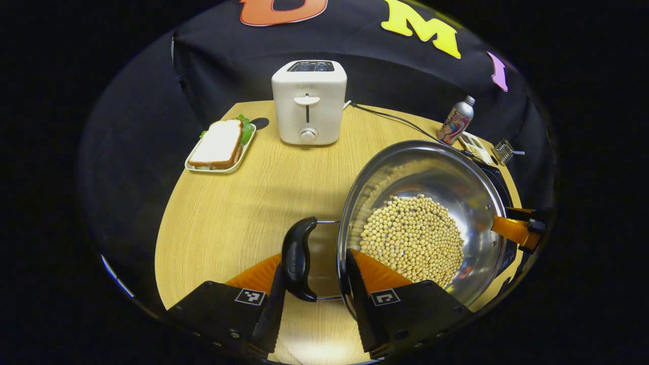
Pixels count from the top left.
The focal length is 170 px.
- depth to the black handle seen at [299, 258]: 0.108 m
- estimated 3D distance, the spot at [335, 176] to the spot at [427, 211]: 0.159 m
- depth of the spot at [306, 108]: 0.215 m
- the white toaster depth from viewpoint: 0.203 m
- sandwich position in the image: [219, 144]
